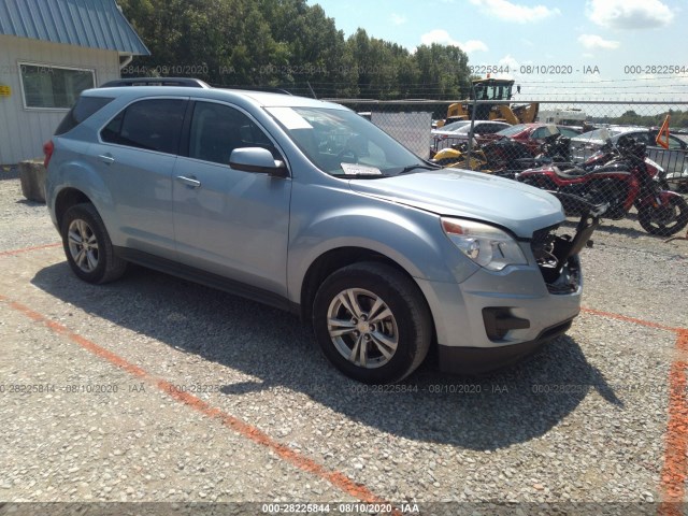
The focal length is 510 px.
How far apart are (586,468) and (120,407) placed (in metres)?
2.58

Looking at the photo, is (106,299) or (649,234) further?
(649,234)

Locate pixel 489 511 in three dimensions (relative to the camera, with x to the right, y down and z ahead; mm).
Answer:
(662, 1151, 2301)

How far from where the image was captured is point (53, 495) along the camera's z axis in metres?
2.31

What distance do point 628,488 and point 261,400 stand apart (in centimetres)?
200

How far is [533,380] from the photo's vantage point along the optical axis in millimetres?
3418

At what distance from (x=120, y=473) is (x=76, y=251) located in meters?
3.09

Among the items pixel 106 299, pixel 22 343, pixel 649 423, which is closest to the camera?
pixel 649 423

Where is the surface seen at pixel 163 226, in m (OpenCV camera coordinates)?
(-1.45, -0.26, 4.07)

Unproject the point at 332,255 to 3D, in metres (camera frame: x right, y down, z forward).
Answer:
(-0.07, -0.02, 3.30)

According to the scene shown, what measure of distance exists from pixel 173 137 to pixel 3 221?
16.6 feet

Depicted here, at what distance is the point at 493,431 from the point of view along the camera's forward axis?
287 cm

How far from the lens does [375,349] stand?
3.24 m

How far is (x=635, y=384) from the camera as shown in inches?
135

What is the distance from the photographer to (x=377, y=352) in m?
3.24

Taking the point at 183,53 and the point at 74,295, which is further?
the point at 183,53

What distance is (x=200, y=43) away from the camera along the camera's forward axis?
29.3 metres

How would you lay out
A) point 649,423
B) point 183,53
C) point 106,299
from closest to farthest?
point 649,423 < point 106,299 < point 183,53

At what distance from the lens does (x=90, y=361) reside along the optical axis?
347cm

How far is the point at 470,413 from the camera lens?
304cm

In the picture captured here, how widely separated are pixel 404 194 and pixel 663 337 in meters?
2.67

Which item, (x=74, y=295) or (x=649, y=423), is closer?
(x=649, y=423)

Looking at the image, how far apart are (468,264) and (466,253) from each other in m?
0.07
